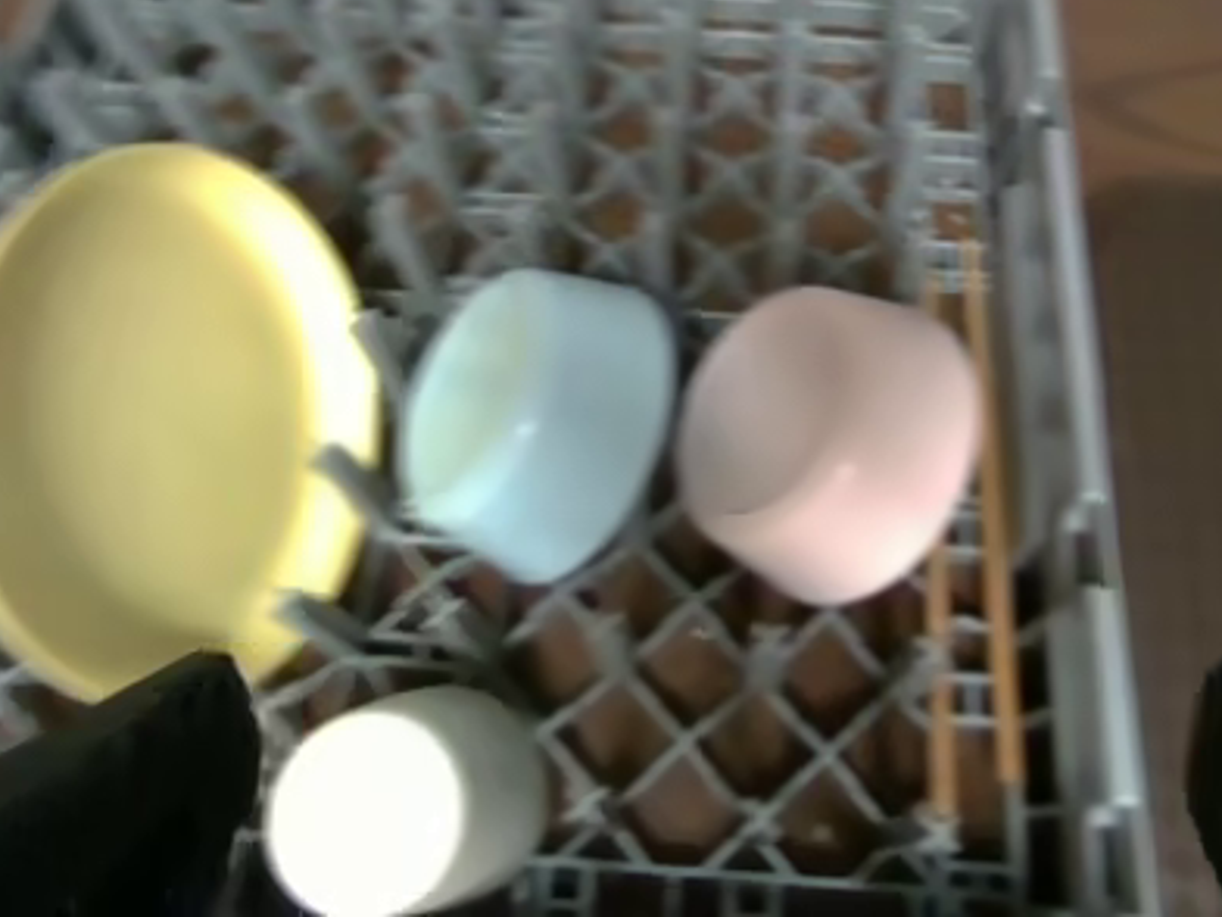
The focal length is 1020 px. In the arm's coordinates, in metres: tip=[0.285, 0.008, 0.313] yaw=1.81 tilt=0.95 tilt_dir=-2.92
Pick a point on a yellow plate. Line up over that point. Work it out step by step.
Yellow plate: at (144, 369)
Going straight down, the gripper lands at: (687, 854)
Offset right in the picture ≈ -0.185 m
Offset up in the picture ≈ 0.141 m
Picture right, in the arm's axes = (cos(yaw), sin(yaw)) = (cos(1.81), sin(1.81)) = (-0.237, 0.972)
Picture up, in the arm's axes = (-sin(yaw), cos(yaw)) = (-0.972, -0.237)
Move = offset right × picture right + offset up × picture up = -0.185 × (-0.237, 0.972) + 0.141 × (-0.972, -0.237) = (-0.093, -0.213) m
New position = tip + move = (0.285, 0.008) + (-0.093, -0.213) = (0.192, -0.205) m
Distance to move = √((-0.093)² + (-0.213)²) = 0.232 m
Lined up before the move (within 0.02 m)? 0.232 ≥ 0.02, so no
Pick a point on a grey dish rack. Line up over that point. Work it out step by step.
Grey dish rack: at (684, 120)
Going straight down, the gripper lands at: (687, 854)
Offset right in the picture ≈ -0.007 m
Offset up in the picture ≈ 0.335 m
Picture right, in the arm's axes = (cos(yaw), sin(yaw)) = (cos(1.81), sin(1.81)) = (-0.237, 0.972)
Picture up, in the arm's axes = (-sin(yaw), cos(yaw)) = (-0.972, -0.237)
Move = offset right × picture right + offset up × picture up = -0.007 × (-0.237, 0.972) + 0.335 × (-0.972, -0.237) = (-0.324, -0.086) m
New position = tip + move = (0.285, 0.008) + (-0.324, -0.086) = (-0.039, -0.078) m
Distance to move = √((-0.324)² + (-0.086)²) = 0.335 m
Lined up before the move (within 0.02 m)? 0.335 ≥ 0.02, so no
